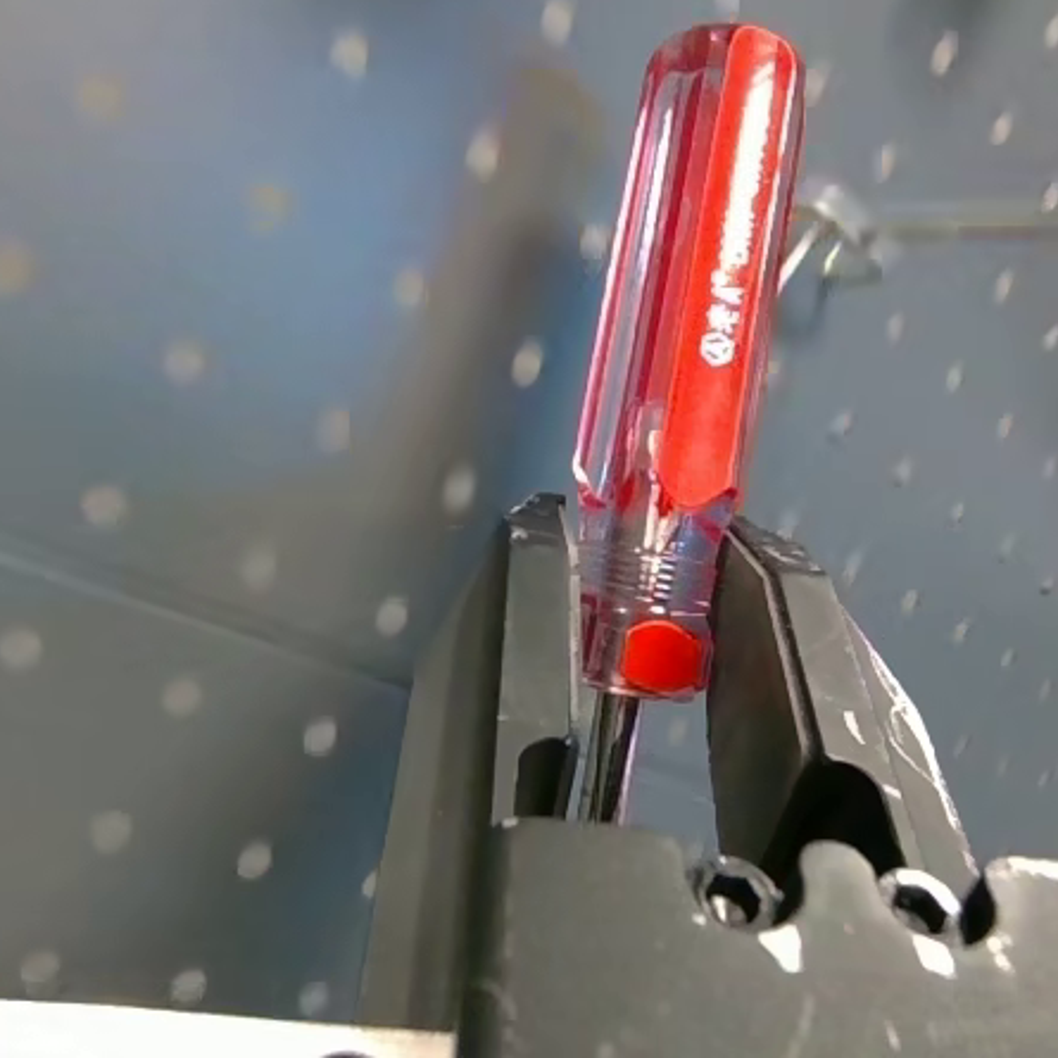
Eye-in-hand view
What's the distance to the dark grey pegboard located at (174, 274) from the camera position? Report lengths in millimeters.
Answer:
It's roughly 144 mm from the lens.
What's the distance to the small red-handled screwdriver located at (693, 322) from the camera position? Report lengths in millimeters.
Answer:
It's roughly 168 mm from the lens.
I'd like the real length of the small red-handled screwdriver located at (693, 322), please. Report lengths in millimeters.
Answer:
It's 106 mm long.
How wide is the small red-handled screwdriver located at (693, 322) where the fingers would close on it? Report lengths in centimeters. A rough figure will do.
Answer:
Around 3 cm, I'd say.
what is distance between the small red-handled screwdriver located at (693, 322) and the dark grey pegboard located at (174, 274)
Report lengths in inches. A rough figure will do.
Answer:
3 in or so.
